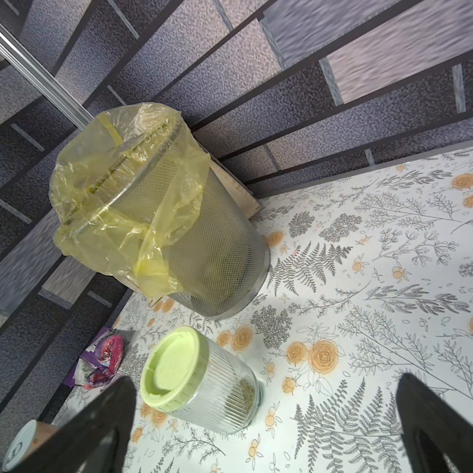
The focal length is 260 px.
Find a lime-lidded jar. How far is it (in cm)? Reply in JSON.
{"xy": [199, 385], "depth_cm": 26.8}
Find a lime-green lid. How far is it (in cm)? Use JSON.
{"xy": [178, 358], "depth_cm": 29.1}
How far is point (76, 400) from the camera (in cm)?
59.2
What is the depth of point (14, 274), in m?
0.595
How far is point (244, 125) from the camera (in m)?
0.585
